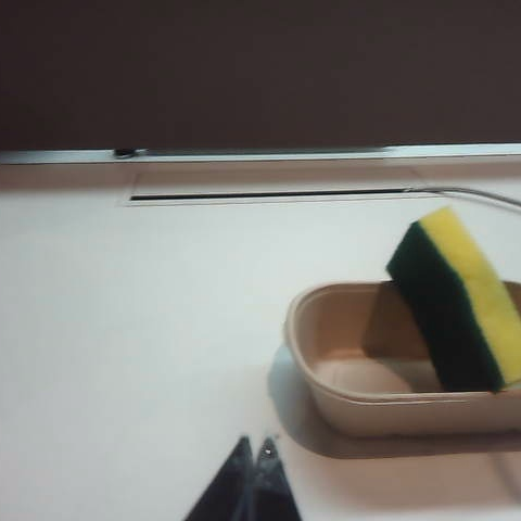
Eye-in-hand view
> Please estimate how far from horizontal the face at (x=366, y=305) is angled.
About 71°.
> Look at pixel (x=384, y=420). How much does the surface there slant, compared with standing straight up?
About 19°.
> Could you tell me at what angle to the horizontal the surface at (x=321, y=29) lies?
About 86°.
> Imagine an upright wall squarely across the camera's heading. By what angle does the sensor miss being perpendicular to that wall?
About 60°.
